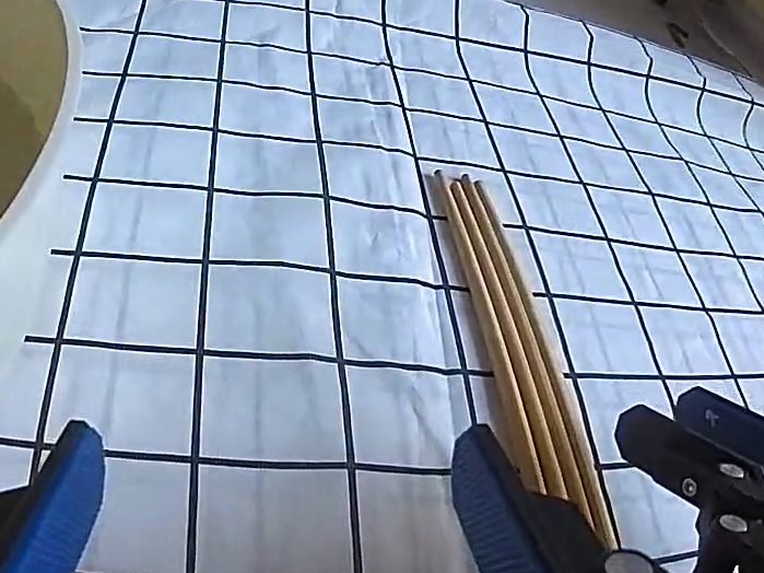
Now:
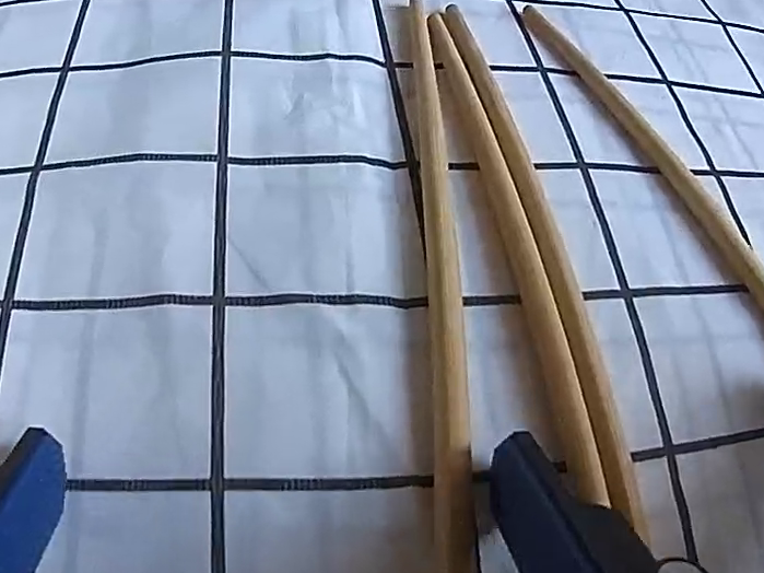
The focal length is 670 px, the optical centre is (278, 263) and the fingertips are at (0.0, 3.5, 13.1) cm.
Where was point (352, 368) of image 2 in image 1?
[421, 410]
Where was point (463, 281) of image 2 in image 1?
[477, 362]
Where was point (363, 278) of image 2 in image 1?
[425, 355]
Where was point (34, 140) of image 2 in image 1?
[197, 241]
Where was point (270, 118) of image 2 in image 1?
[358, 248]
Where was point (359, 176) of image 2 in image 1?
[416, 292]
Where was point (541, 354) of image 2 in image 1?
[504, 407]
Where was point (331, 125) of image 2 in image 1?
[397, 257]
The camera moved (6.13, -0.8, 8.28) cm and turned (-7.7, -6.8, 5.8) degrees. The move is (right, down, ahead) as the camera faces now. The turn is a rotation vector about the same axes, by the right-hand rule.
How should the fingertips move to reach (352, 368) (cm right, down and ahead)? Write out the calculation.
In image 1: (421, 410)
Lens distortion: small
Without the rotation = (421, 410) rotated by (7.7, 6.8, -5.8) degrees = (513, 302)
Shift in x = 513 − 352 = 161 px
Pixels from centre = 513 − 278 = 235 px
Depth = (focal length × move right − pixels from centre × move ahead) / shift = (670 × 6.13 − 235 × 8.28) / 161 = (4107.1 − 1945.8) / 161 = 2161.3 / 161 = 13.4 cm
Right of the camera = (x − centre x) × depth / focal length = (352 − 278) × 13.4 / 670 = 1.5 cm
Down from the camera = (y − centre y) × depth / focal length = (368 − 263) × 13.4 / 670 = 2.1 cm
From the fingertips = (right, down, depth) − fingertips = (1.5, 2.1, 13.4) − (0.0, 3.5, 13.1) = (1.5, -1.4, 0.3) cm
Would the fingertips close on that exact spot? maybe
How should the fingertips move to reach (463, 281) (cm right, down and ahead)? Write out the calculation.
In image 1: (477, 362)
Lens distortion: too large to triangulate
Estimated depth ≈ 14.4 cm
Right of the camera = (x − centre x) × depth / focal length = (463 − 278) × 14.4 / 670 = 4.0 cm
Down from the camera = (y − centre y) × depth / focal length = (281 − 263) × 14.4 / 670 = 0.4 cm
From the fingertips = (right, down, depth) − fingertips = (4.0, 0.4, 14.4) − (0.0, 3.5, 13.1) = (4.0, -3.1, 1.3) cm
Would the fingertips close on that exact spot? no
